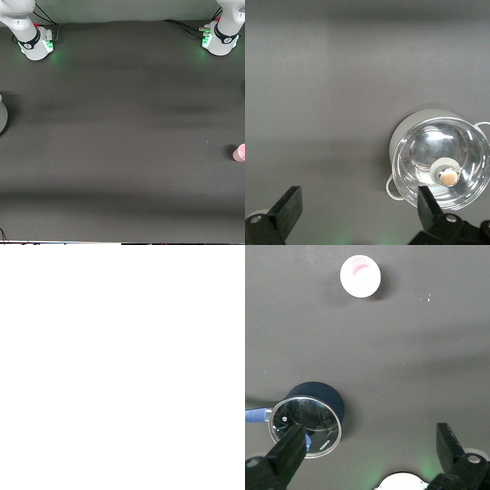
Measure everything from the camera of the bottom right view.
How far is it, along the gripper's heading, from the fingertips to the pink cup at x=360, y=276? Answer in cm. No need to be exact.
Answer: 32
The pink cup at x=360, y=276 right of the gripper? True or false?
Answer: false
